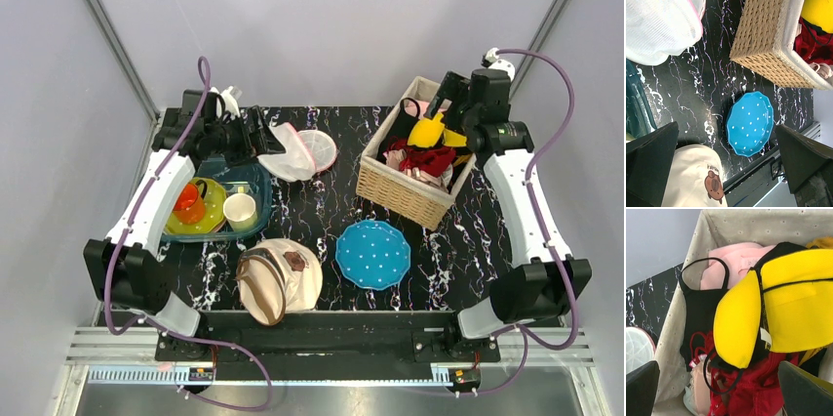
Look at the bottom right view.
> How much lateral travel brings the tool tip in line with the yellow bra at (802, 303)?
I'd say 10.1 cm to the right.
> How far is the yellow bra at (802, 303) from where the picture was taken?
24.7 cm.
